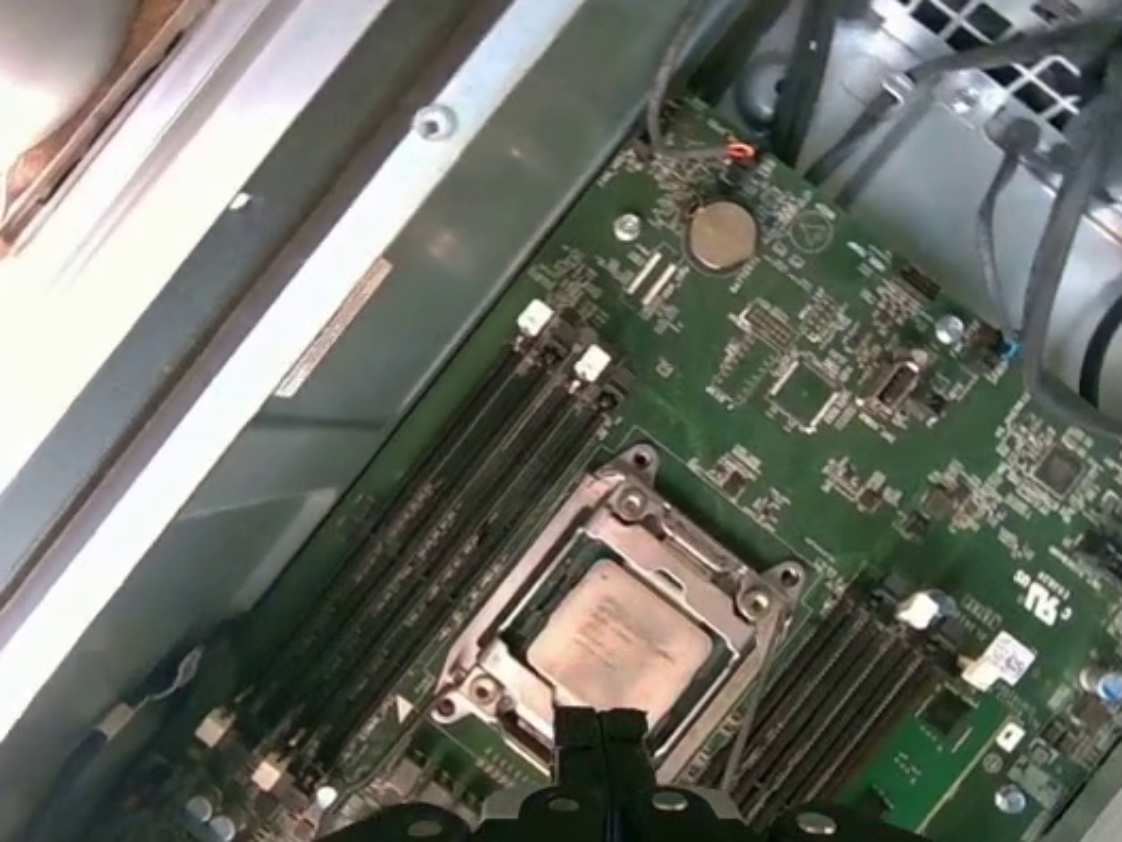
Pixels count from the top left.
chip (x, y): column 615, row 638
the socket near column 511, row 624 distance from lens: 0.25 meters
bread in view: no
